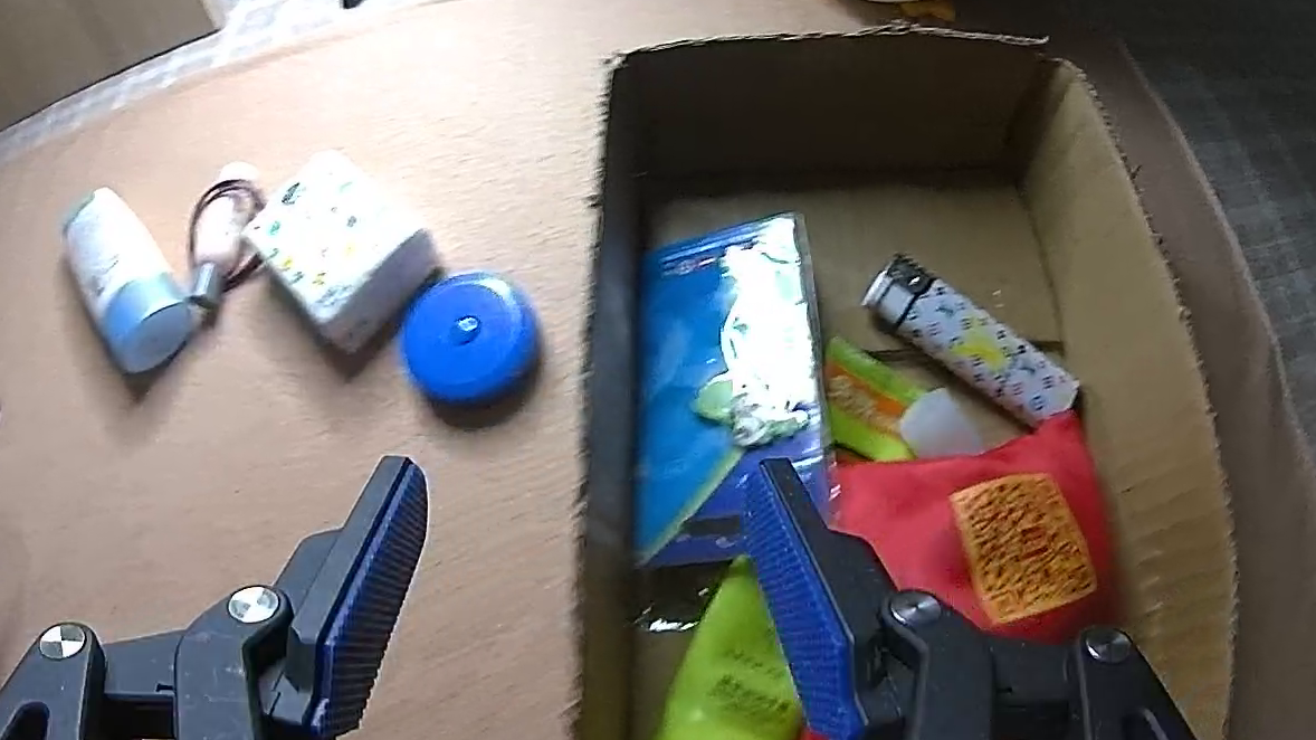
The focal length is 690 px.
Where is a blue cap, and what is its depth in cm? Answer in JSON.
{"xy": [469, 338], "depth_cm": 24.1}
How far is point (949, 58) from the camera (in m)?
0.208
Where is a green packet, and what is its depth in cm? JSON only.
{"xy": [867, 394], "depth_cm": 20.6}
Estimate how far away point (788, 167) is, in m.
0.259
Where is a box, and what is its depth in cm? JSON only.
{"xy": [731, 343], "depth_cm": 20.7}
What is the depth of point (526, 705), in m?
0.190
